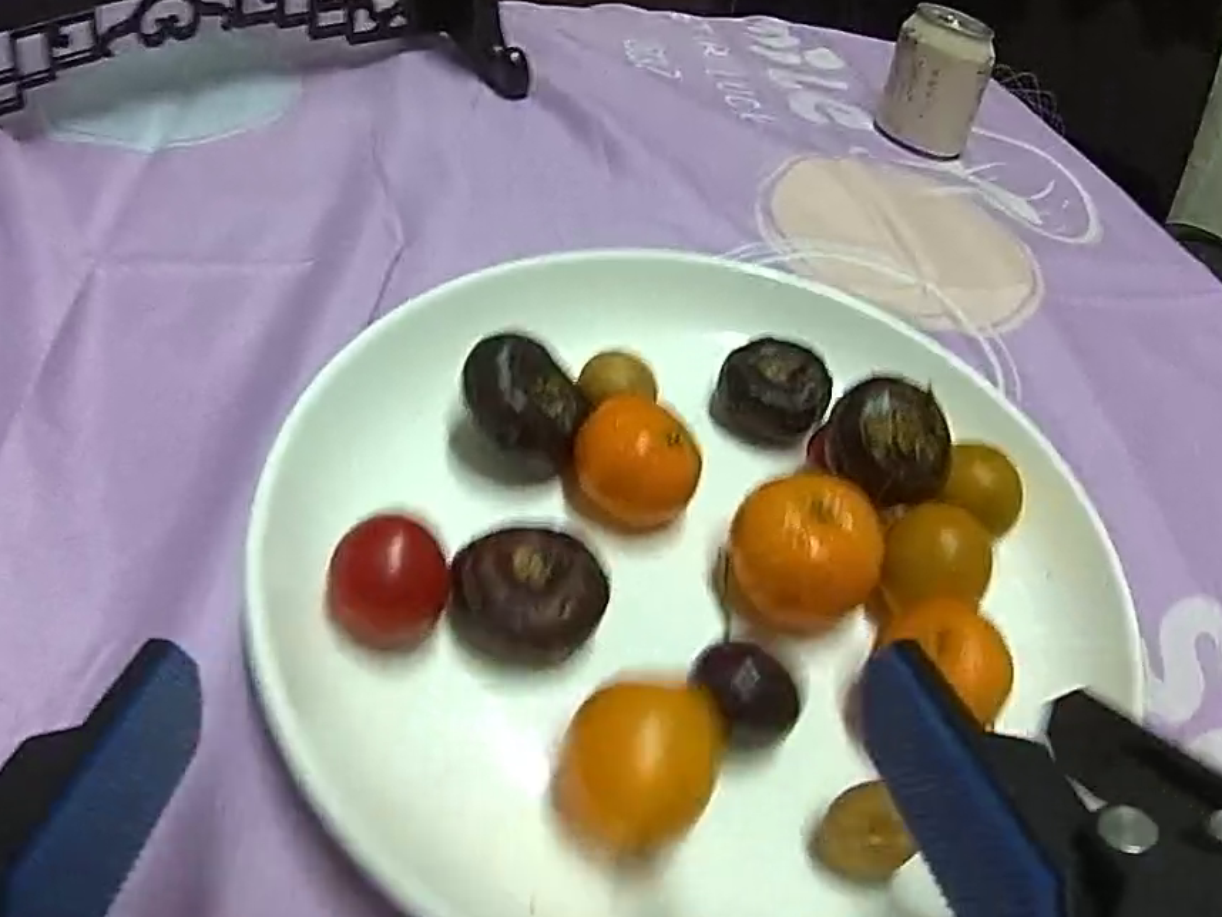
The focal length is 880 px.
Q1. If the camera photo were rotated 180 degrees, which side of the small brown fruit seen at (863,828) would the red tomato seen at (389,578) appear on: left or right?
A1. right

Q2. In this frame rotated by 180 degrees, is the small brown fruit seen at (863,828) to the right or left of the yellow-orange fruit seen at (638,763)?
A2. left

